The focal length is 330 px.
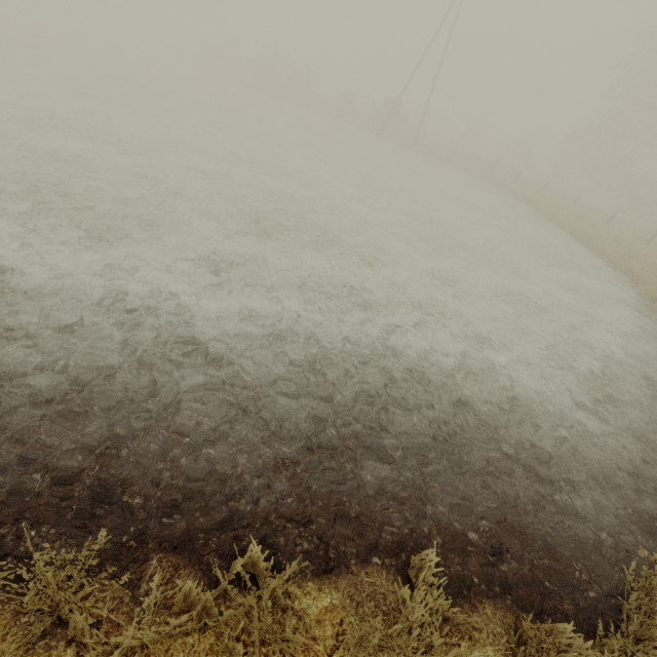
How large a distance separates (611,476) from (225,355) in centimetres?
516

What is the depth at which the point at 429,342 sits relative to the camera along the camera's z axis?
568 cm

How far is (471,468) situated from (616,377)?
484 cm

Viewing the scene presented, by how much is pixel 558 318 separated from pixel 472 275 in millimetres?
2288

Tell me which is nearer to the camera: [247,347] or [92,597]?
[92,597]

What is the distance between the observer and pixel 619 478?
4.22 metres

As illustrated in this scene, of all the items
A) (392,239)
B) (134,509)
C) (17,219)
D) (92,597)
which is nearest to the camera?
(92,597)

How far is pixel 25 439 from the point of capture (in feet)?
9.03

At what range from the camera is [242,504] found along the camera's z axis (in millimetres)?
2789

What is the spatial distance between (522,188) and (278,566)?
26.8m

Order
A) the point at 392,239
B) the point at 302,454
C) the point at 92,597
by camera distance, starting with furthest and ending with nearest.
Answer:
the point at 392,239
the point at 302,454
the point at 92,597

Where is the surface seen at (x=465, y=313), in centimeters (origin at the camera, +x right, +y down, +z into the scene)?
(291, -32, 696)

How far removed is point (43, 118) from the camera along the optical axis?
32.4ft

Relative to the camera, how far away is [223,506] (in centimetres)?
274

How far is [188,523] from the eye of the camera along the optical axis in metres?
2.57

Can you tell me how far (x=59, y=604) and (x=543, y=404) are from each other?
586cm

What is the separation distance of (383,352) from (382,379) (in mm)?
622

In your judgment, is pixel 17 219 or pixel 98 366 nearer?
pixel 98 366

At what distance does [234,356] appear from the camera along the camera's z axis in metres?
4.16

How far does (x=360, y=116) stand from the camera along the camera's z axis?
34.4 metres

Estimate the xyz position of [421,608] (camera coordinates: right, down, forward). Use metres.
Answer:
(0.58, 1.74, 2.04)

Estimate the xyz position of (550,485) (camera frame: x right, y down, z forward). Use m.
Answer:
(2.61, 1.84, 3.86)

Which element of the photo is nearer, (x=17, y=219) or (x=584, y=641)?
(x=584, y=641)
